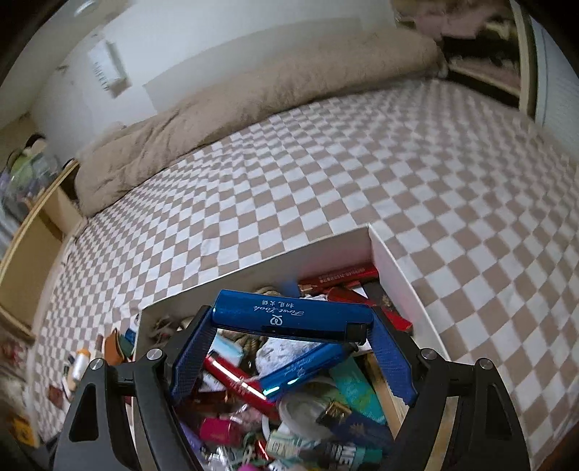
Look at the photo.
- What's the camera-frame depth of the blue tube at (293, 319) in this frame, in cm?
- Around 10.2 cm.
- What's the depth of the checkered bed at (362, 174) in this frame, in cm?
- Around 39.9 cm.
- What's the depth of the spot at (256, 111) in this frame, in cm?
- Around 70.2 cm.
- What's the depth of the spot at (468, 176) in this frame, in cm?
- Around 31.1 cm.
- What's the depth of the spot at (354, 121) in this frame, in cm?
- Around 55.2 cm.
